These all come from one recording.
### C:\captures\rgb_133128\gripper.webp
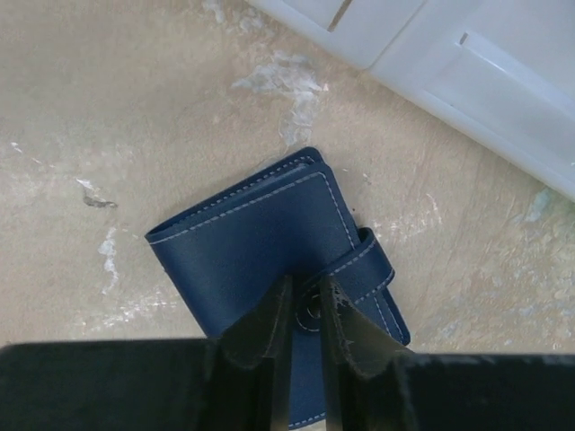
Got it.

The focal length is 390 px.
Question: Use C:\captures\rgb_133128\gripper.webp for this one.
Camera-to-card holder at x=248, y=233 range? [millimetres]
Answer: The distance between the lens and the card holder at x=248, y=233 is 148 millimeters.

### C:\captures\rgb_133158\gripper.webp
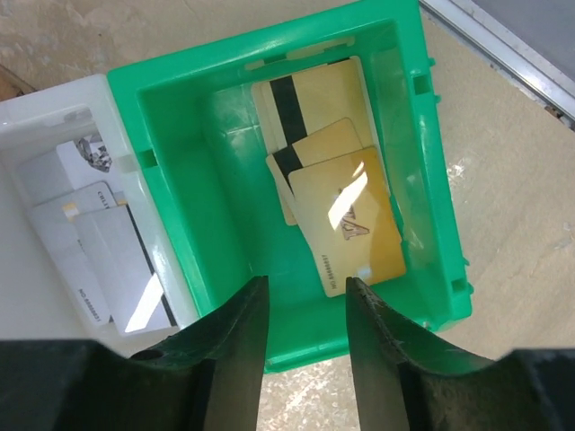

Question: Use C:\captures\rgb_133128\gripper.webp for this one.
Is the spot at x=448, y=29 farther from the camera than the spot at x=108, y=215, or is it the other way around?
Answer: Between the spot at x=448, y=29 and the spot at x=108, y=215, the greater distance from the camera belongs to the spot at x=108, y=215.

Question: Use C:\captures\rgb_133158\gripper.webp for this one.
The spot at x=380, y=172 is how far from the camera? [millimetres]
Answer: Seen from the camera, the spot at x=380, y=172 lies at a depth of 228 millimeters.

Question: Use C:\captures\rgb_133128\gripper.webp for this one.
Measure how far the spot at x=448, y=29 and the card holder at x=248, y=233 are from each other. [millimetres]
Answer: distance from the spot at x=448, y=29 to the card holder at x=248, y=233 is roughly 93 millimeters

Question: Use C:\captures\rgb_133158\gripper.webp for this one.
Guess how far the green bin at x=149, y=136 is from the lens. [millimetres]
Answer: The image puts the green bin at x=149, y=136 at a depth of 156 millimeters.

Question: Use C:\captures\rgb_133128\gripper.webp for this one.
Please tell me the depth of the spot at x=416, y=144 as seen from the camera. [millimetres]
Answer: Along the camera's viewing axis, the spot at x=416, y=144 is 159 millimeters out.

